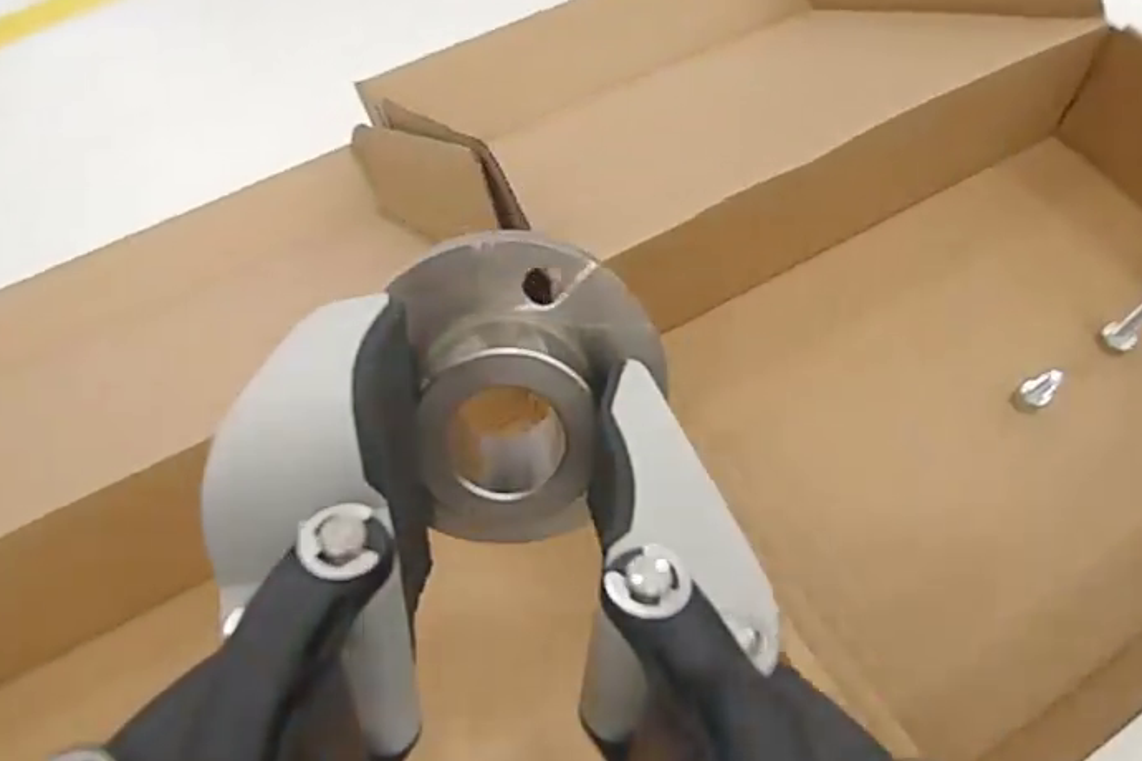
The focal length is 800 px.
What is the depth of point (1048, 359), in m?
0.345
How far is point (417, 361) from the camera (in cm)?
13.1
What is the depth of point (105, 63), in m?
1.620
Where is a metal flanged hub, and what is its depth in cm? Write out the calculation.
Location: (517, 328)
Edge pixels: (511, 232), (563, 530)
Size in pixels = √((563 − 511)² + (530 − 232)²) = 303 px
Physical size ≈ 5.3 cm
Depth = focal length × physical size / size in pixels = 800 × 5.3 / 303 = 14.0 cm
